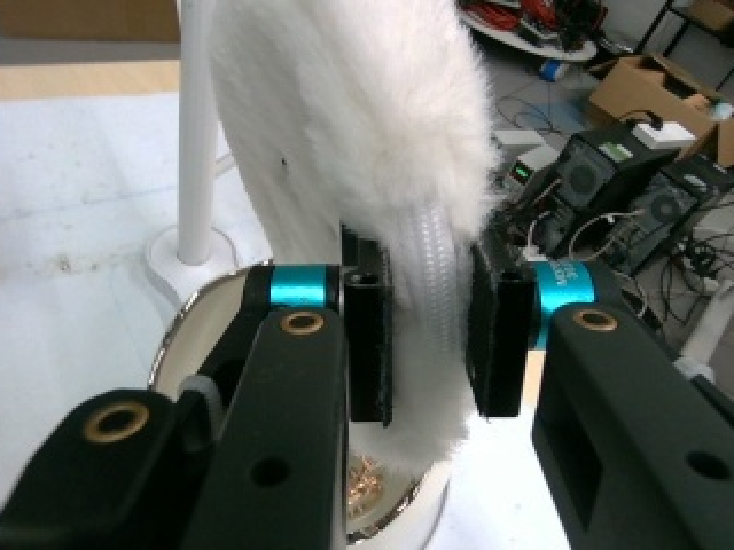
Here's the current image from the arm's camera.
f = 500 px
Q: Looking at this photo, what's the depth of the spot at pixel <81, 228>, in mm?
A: 340 mm
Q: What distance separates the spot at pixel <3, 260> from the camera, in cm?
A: 31.0 cm
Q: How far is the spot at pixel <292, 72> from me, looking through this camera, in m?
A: 0.105 m
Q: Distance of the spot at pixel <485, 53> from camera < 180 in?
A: yes
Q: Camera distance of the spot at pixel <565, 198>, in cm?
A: 143.9 cm
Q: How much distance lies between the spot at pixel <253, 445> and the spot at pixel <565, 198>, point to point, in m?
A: 1.527 m
